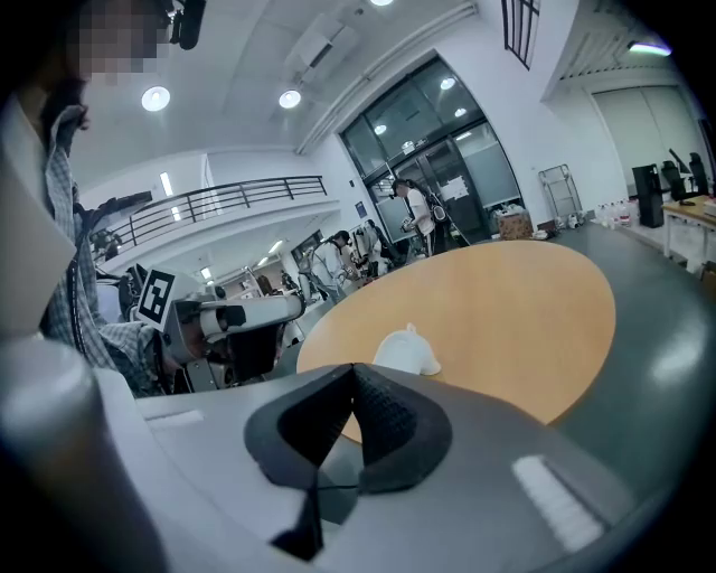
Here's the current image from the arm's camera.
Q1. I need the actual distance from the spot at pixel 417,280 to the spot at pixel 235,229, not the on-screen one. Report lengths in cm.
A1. Straight line: 326 cm.

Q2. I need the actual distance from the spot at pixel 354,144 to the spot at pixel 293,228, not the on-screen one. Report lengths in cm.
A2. Straight line: 258 cm.

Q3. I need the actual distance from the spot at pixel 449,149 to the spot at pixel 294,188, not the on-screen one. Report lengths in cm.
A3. Straight line: 335 cm.

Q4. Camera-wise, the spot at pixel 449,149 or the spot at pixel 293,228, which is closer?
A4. Should be the spot at pixel 449,149.

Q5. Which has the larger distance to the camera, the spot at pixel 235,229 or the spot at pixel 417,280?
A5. The spot at pixel 235,229 is more distant.

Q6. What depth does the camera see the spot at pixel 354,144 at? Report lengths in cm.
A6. I'd estimate 349 cm.

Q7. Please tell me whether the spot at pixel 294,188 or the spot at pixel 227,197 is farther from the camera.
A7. The spot at pixel 294,188.

